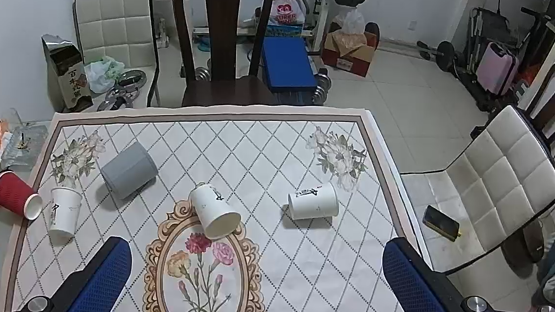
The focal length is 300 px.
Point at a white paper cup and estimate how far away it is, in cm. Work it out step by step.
Location: (214, 210)
Edges: (190, 192), (231, 232)
Span in pixels = √((231 - 190)² + (232 - 192)²) = 57 px
Real span ≈ 10.6 cm
Depth = focal length × real span / span in pixels = 300 × 10.6 / 57 = 55.8 cm
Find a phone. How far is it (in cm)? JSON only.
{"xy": [441, 221], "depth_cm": 91.1}
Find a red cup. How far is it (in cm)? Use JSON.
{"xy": [16, 196], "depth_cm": 47.6}
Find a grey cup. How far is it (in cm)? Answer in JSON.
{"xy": [129, 171], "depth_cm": 54.5}
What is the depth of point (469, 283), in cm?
110.7
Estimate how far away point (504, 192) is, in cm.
78.1
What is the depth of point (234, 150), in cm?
68.2
